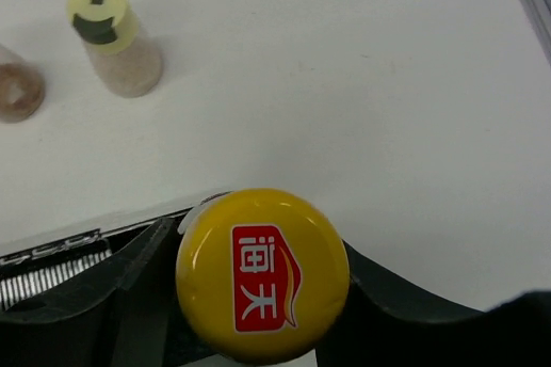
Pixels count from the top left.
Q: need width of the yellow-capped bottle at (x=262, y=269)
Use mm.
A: 34 mm
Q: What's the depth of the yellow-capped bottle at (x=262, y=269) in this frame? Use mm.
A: 81 mm
